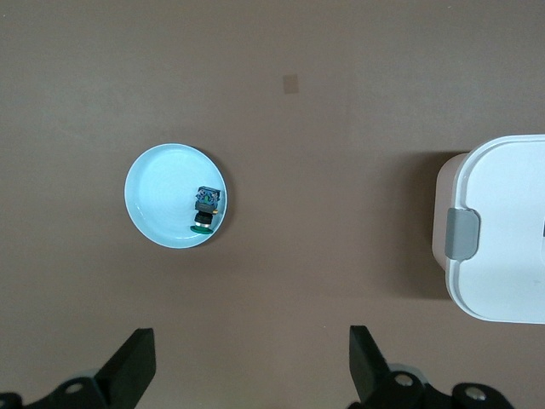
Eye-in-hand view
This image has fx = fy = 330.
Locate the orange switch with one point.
I don't see any orange switch in this image.
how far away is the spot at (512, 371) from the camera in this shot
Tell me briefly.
Seen from the camera, the spot at (512, 371) lies at a depth of 58.5 centimeters.
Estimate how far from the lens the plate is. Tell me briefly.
The plate appears at a camera distance of 59.5 centimeters.
